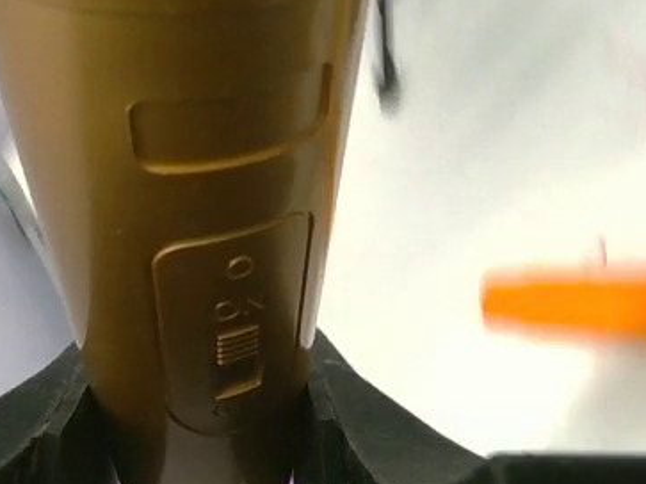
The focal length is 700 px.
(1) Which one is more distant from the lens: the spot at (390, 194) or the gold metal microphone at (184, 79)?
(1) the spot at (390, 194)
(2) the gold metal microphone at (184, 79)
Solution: (1) the spot at (390, 194)
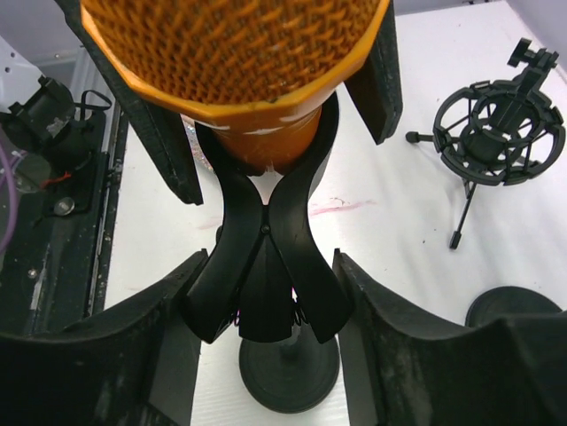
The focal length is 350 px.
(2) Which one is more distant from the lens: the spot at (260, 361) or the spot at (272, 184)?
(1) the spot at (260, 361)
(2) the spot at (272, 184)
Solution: (1) the spot at (260, 361)
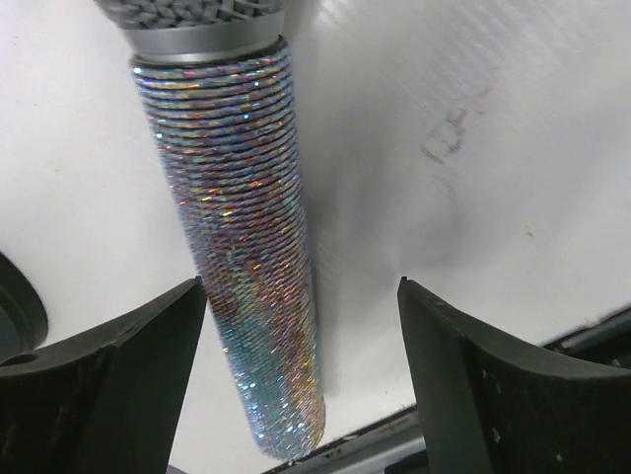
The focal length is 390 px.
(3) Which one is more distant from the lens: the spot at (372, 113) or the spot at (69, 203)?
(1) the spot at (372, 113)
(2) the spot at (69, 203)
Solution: (2) the spot at (69, 203)
